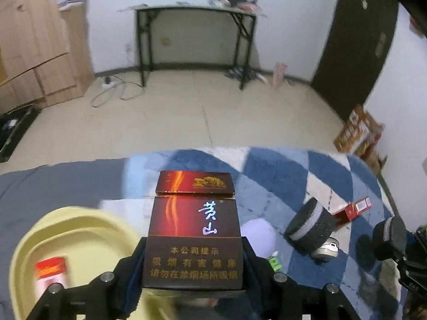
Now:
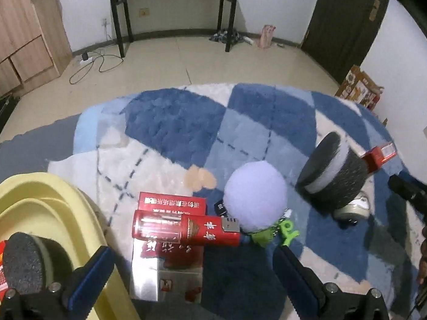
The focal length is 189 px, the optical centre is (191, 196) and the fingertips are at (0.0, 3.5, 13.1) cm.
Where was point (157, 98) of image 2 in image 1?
[189, 161]
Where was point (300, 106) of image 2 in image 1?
[297, 169]
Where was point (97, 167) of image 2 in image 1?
[144, 213]
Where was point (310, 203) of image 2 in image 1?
[293, 246]
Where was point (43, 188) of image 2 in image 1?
[103, 224]
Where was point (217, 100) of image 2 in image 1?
[234, 166]
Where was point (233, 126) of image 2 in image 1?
[244, 189]
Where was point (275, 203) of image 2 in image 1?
[266, 247]
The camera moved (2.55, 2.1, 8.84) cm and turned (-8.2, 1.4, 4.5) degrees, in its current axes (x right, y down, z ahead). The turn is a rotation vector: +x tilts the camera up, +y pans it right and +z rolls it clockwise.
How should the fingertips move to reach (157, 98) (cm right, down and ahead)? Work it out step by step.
In image 1: (189, 161)
Lens distortion: too large to triangulate
Estimated depth ≈ 21.7 cm
Right of the camera ≈ -4.5 cm
Down from the camera ≈ -12.7 cm
From the fingertips = (right, down, depth) − fingertips = (-4.5, -12.7, 21.7) − (0.0, 3.5, 13.1) = (-4.5, -16.2, 8.6) cm
Would the fingertips close on that exact spot? no
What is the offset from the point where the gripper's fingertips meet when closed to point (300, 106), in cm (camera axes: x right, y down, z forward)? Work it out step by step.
In image 1: (297, 169)
Lens distortion: too large to triangulate
Estimated depth ≈ 22.1 cm
Right of the camera ≈ 16.2 cm
Down from the camera ≈ -13.4 cm
From the fingertips = (right, down, depth) − fingertips = (16.2, -13.4, 22.1) − (0.0, 3.5, 13.1) = (16.2, -16.9, 9.0) cm
Would the fingertips close on that exact spot? no
